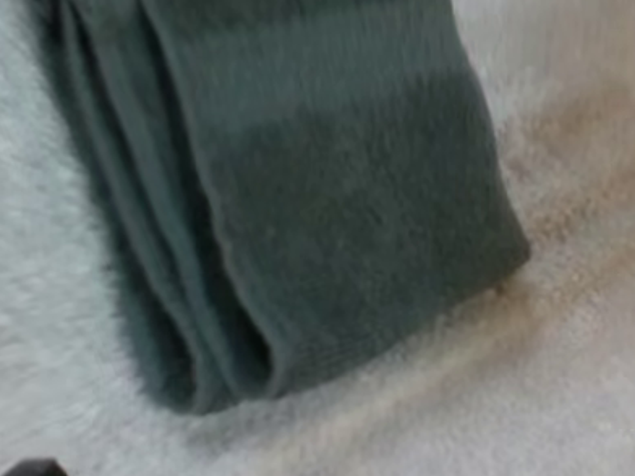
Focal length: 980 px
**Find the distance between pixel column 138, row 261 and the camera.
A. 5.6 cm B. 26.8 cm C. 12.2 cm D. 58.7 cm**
B

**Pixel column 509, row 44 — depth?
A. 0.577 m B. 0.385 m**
B

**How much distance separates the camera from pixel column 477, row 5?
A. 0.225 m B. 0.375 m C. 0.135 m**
B

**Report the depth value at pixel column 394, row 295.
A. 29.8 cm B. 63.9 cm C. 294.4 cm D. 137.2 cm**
A

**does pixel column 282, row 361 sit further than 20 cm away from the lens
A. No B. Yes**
B

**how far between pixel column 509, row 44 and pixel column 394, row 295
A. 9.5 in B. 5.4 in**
B

